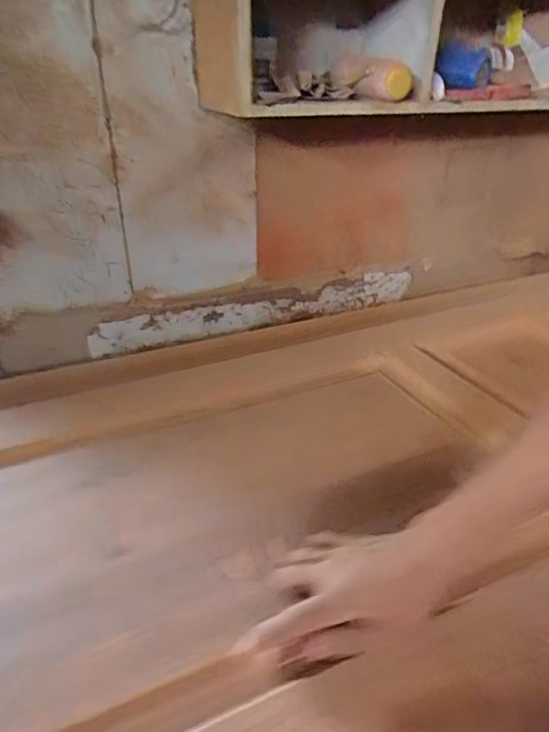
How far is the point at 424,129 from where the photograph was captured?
1.040 metres

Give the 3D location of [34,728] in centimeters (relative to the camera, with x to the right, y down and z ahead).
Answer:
(-17.2, 26.0, 35.1)

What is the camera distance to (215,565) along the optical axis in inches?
18.22

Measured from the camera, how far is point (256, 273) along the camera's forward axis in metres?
1.241

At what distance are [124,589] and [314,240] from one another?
45.45 inches

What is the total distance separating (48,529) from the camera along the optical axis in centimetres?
53.4

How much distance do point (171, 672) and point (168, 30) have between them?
1.067 m

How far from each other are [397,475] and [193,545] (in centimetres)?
24.9

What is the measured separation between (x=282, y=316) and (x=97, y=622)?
0.975m

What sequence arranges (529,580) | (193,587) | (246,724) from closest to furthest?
(246,724) < (529,580) < (193,587)

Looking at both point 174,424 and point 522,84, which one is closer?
point 174,424

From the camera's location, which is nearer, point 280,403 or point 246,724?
point 246,724

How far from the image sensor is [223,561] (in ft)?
1.534

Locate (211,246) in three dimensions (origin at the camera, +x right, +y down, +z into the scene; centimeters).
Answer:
(-16.6, -31.5, 129.2)

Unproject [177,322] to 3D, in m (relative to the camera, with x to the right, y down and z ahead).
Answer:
(-0.235, -0.105, 1.190)

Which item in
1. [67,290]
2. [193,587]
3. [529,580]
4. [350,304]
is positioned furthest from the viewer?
[350,304]

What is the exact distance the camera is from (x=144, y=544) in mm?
497

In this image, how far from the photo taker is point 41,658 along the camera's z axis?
16.01 inches

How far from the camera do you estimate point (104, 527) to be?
20.83 inches

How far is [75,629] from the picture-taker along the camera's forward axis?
1.403ft

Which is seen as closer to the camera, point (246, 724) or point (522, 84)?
point (246, 724)

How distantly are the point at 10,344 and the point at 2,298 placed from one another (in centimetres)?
9.8

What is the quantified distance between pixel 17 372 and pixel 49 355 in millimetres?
75
